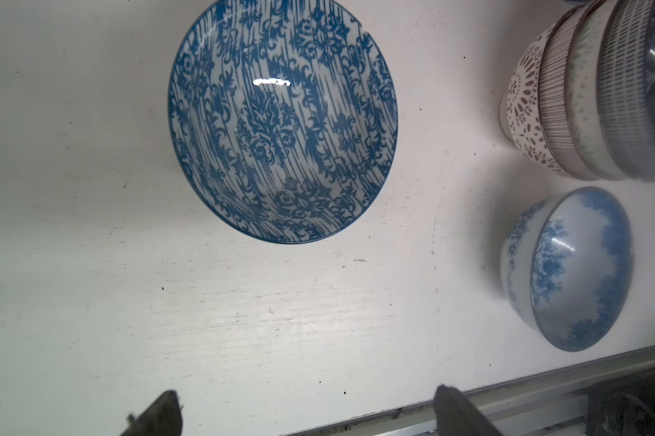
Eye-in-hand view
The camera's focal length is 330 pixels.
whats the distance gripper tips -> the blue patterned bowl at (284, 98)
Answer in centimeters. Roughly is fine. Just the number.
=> 16
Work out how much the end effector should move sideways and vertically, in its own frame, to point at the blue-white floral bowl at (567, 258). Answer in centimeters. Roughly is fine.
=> right: 23; down: 7
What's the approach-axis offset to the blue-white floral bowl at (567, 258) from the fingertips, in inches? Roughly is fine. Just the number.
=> 7
